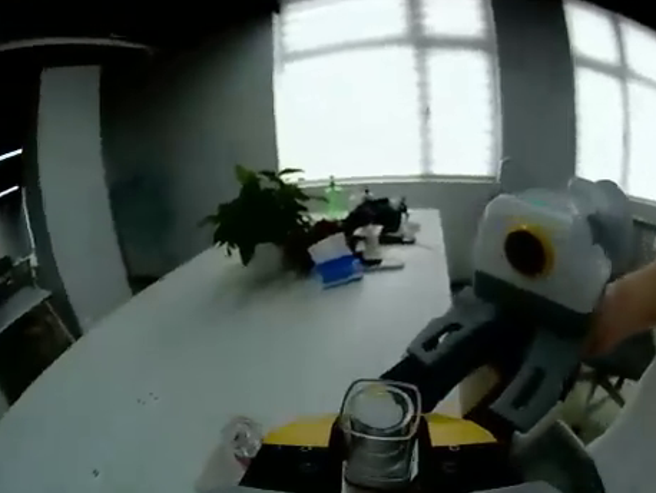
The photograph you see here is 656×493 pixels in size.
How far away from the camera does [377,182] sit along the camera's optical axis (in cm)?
217.8

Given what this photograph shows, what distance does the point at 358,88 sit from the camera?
2.084 m

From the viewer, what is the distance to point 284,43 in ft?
6.945

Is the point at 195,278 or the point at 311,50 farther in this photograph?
the point at 311,50

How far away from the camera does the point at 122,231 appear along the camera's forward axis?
2.919 metres

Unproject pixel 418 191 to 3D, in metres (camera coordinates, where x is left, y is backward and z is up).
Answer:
(-0.646, -2.104, 0.410)

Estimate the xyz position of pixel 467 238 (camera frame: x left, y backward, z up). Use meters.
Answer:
(-1.028, -2.083, 0.078)

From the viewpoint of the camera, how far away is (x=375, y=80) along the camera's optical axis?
6.666 ft

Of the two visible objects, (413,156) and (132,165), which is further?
(132,165)

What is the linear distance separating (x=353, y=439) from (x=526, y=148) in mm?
2268

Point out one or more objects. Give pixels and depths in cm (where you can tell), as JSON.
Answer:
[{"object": "potted plant", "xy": [259, 214], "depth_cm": 96.8}, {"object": "blue box", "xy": [337, 273], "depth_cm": 89.1}, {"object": "small clear jar", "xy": [232, 444]}, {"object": "white table", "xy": [242, 350], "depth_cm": 64.1}]

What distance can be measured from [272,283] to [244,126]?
6.148ft

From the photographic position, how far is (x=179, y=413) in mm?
461

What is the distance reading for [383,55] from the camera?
1.952 metres

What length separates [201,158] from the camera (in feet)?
8.246

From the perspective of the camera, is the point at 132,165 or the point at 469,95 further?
the point at 132,165

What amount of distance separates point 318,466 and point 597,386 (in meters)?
1.927

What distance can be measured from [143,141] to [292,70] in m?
1.666
